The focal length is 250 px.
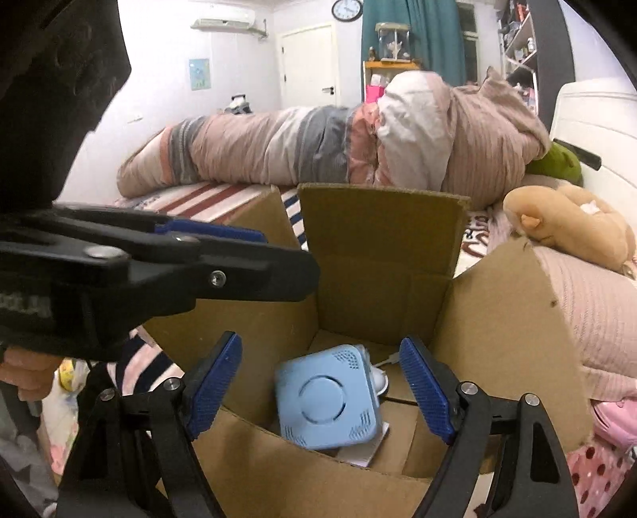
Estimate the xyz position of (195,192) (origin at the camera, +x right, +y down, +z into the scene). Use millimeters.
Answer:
(-421, -274, 739)

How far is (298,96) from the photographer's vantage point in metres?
2.792

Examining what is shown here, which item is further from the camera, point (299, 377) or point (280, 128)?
point (280, 128)

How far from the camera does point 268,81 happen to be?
2.571 metres

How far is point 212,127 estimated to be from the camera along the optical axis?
26.16 inches

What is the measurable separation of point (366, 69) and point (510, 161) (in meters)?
2.576

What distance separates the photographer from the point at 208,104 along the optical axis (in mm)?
2062

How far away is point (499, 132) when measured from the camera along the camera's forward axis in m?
0.353

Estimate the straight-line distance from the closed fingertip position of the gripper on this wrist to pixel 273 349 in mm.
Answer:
77

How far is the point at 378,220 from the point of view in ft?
0.577

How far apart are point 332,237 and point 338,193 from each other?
3.9cm

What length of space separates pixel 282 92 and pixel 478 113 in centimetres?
346.9

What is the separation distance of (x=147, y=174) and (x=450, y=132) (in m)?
1.020

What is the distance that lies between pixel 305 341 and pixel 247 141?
622 mm

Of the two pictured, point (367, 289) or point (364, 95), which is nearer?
point (367, 289)

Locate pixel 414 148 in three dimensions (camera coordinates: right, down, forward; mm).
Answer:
(207, -266, 449)

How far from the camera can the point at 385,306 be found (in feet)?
0.733

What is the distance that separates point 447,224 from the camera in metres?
0.156

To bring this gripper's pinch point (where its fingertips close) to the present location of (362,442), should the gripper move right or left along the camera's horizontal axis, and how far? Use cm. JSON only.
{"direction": "right", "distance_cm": 3.2}

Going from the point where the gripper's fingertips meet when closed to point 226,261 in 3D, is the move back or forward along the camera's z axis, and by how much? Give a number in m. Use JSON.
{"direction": "back", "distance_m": 0.064}

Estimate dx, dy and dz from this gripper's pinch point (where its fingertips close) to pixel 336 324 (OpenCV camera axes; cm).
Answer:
(1.9, 2.2, 13.6)

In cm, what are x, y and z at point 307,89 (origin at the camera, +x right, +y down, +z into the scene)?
(-14.1, -248.9, 266.6)

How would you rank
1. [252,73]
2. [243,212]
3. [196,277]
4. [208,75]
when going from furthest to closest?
1. [252,73]
2. [208,75]
3. [243,212]
4. [196,277]

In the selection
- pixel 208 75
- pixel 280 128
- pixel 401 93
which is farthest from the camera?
pixel 208 75

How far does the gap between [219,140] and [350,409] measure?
786 mm

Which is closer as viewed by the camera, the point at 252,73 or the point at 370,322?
the point at 370,322

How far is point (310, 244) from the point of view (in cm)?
21.2
